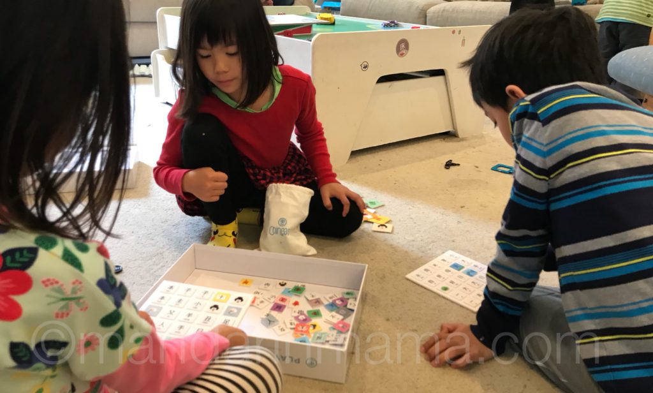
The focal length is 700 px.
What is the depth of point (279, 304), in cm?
156.6
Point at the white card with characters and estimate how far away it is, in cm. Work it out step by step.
Position in the image: (193, 308)
Endpoints: (142, 309), (250, 303)
Apparent size = sqrt((250 - 142)^2 + (309 - 303)^2) = 108 px
True size: about 23.5 cm
Distance = focal length * true size / apparent size = 700 * 23.5 / 108 = 152.3 cm
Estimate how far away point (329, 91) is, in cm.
220.9
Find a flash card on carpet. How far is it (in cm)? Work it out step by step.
Position in the image: (453, 279)
Endpoints: (409, 273), (484, 288)
Apparent size = sqrt((484 - 409)^2 + (288 - 273)^2) = 76 px
True size: about 18.7 cm
Distance = focal length * true size / apparent size = 700 * 18.7 / 76 = 172.2 cm
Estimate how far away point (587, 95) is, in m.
1.271
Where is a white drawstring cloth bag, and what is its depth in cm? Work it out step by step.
Position in the image: (286, 220)
Endpoints: (284, 253), (287, 184)
Apparent size = sqrt((287 - 284)^2 + (253 - 184)^2) = 69 px
True size: about 17.5 cm
Distance = focal length * true size / apparent size = 700 * 17.5 / 69 = 177.5 cm
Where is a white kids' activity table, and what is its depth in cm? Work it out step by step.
Position in the image: (366, 77)
Endpoints: (155, 51), (470, 92)
Apparent size = sqrt((470 - 155)^2 + (92 - 51)^2) = 318 px
True size: about 111.9 cm
Distance = focal length * true size / apparent size = 700 * 111.9 / 318 = 246.3 cm
